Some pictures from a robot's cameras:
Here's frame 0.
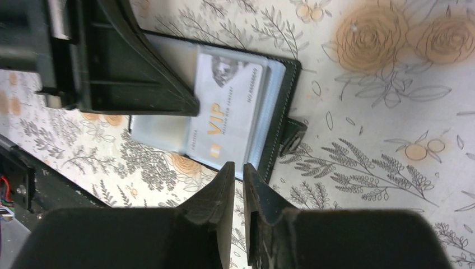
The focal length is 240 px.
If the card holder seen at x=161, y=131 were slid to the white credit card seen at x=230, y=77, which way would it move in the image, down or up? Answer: Up.
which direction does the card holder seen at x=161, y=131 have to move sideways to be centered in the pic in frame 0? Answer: Right.
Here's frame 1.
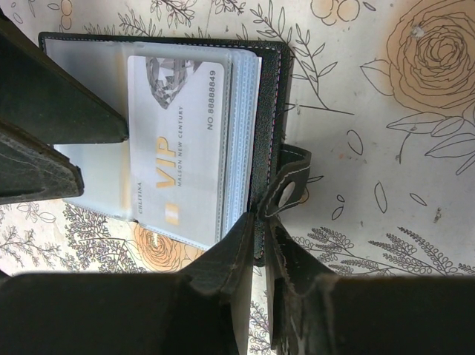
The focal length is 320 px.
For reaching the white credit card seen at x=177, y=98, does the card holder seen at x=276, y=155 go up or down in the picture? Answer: Up.
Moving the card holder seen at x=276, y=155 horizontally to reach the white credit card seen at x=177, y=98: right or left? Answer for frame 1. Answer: Left.
